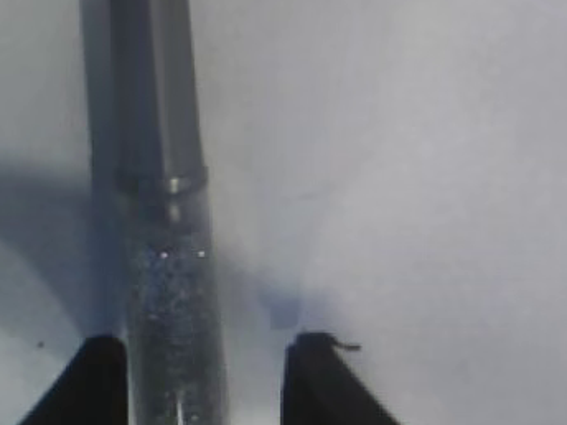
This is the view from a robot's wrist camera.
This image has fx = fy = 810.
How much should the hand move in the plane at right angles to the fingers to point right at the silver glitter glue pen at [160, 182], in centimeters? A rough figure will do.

Left 1 centimeter, then up 3 centimeters.

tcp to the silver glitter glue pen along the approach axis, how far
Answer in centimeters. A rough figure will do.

About 1 centimeter.

